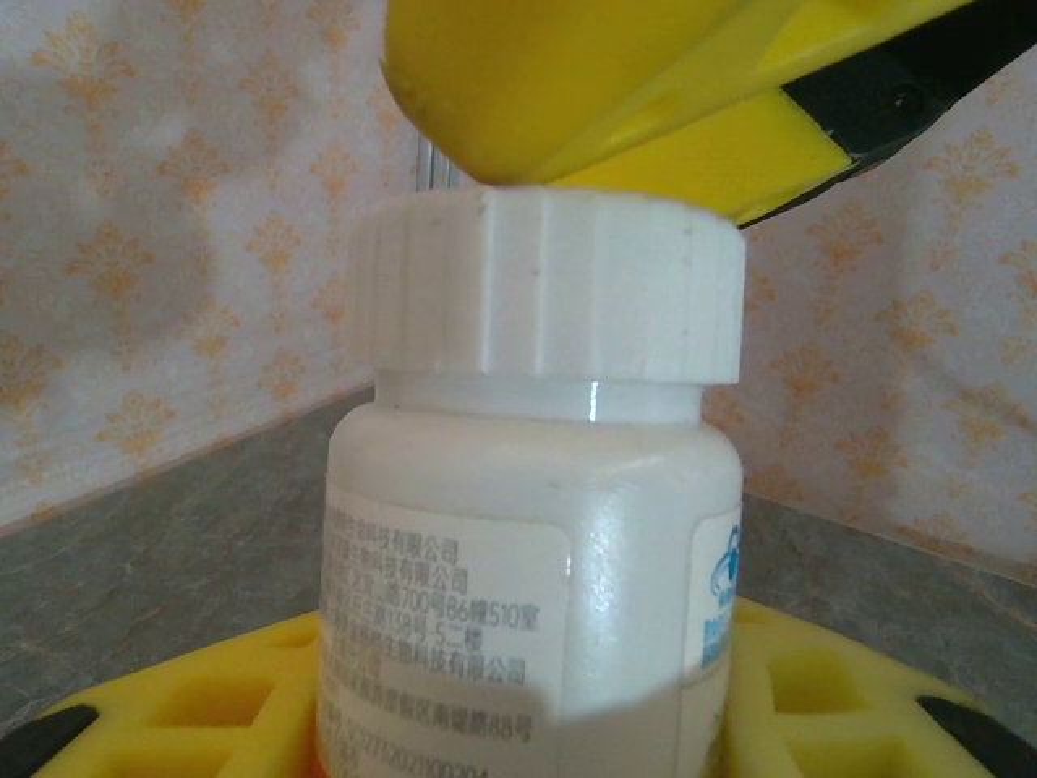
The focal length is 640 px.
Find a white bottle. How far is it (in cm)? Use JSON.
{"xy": [535, 493], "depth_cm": 5.3}
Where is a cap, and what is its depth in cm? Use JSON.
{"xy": [545, 282], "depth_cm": 5.5}
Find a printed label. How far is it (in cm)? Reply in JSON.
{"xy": [444, 608], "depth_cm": 5.4}
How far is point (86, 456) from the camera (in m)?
0.46
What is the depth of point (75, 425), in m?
0.45
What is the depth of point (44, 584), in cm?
36.9
